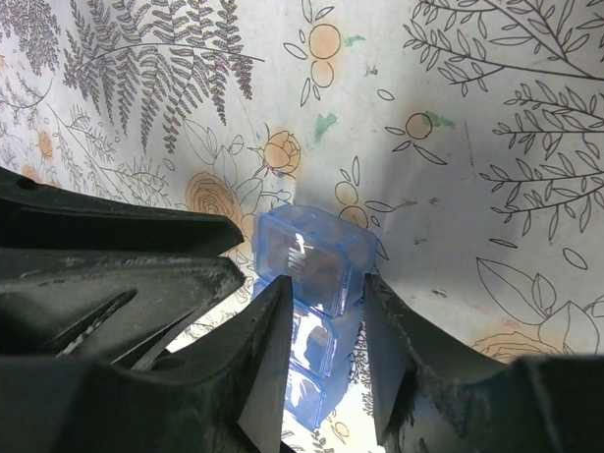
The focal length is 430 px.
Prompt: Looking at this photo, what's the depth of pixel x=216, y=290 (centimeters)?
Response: Close to 15 cm.

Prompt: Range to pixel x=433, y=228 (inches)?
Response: Maybe 5 in.

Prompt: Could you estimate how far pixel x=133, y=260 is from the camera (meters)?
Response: 0.14 m, roughly.

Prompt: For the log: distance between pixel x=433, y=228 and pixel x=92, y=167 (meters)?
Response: That's roughly 0.22 m.

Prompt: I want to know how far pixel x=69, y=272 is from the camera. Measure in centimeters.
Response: 13 cm or so.

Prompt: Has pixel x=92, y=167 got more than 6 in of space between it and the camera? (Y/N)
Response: Y.

